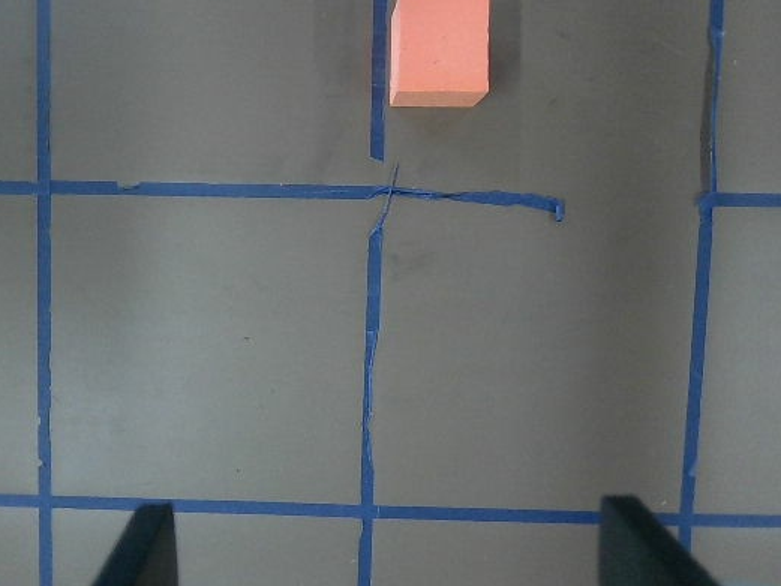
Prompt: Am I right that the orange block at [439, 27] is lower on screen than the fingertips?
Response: no

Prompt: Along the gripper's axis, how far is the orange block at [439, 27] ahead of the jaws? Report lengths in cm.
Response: 29.0

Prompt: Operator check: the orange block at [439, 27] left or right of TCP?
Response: right

